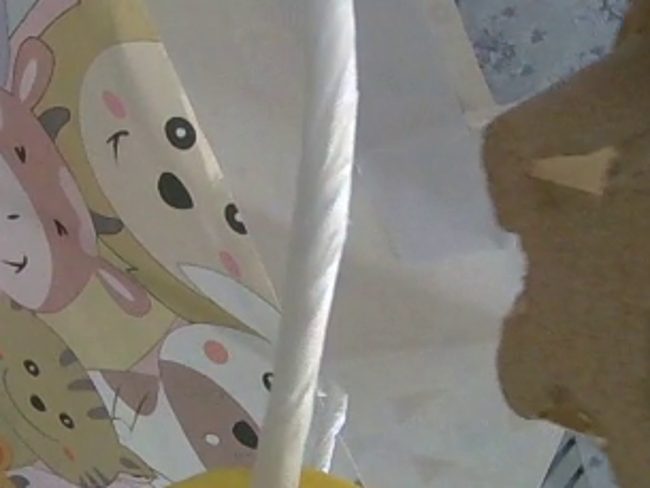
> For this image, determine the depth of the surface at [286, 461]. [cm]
6.8 cm.
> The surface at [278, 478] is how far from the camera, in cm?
Looks like 6.8 cm.
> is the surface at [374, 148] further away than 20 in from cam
no
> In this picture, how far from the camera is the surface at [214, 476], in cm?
Looks like 8.7 cm.
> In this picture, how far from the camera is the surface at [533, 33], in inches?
It's 30.3 in away.
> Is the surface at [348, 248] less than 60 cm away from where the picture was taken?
yes
